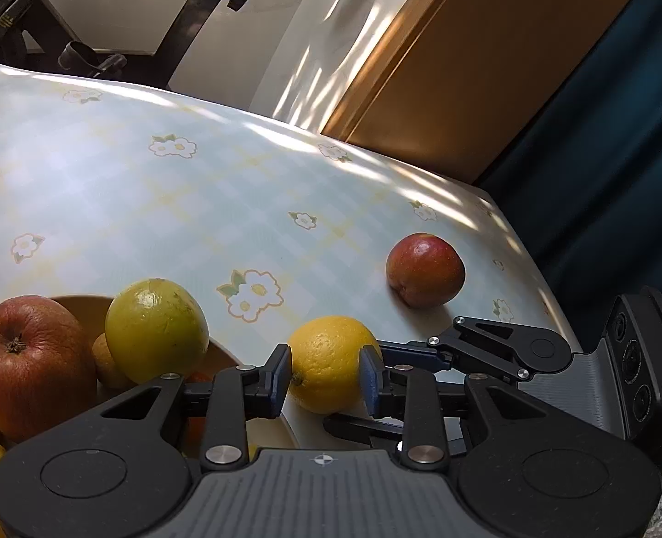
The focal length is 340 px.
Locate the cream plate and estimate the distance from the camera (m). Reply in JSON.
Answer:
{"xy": [83, 303], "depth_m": 0.138}

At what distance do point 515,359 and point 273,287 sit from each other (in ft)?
0.56

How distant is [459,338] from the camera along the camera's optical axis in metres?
0.22

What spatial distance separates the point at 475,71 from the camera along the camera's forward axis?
0.42 metres

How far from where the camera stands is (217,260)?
230 millimetres

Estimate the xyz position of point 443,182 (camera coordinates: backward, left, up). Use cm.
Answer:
(-53.7, -18.7, 14.4)

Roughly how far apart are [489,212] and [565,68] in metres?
0.32

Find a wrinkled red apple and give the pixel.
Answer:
(32,365)

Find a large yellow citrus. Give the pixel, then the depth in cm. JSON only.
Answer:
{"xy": [326, 365], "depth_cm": 15.6}

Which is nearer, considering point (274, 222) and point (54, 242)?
point (54, 242)

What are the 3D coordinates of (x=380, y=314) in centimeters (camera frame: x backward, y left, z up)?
(-27.7, -4.0, -3.7)

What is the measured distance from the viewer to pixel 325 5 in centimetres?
60.7

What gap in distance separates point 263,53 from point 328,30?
14.74 inches

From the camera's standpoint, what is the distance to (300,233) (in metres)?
0.29

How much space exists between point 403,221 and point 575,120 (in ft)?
1.51

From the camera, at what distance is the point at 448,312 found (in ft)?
1.06

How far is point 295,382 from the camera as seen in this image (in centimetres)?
15.9

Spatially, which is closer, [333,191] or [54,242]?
[54,242]

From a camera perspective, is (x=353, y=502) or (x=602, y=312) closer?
(x=353, y=502)

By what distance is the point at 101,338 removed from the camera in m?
0.13

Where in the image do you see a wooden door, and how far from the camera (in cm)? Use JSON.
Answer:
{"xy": [469, 76], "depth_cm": 42.8}
